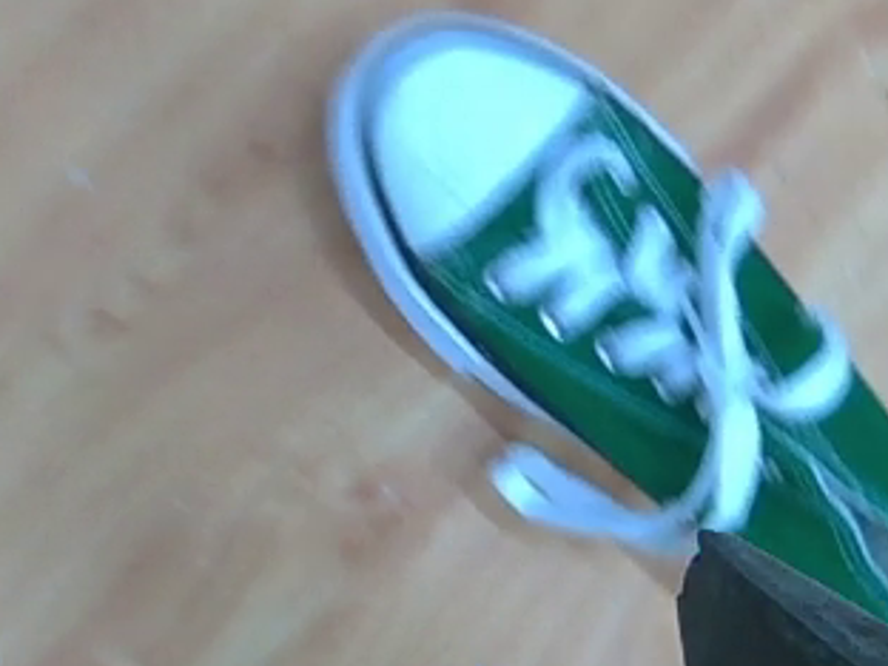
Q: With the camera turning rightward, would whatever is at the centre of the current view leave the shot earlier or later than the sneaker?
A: earlier
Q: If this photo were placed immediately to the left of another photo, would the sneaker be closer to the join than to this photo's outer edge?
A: yes
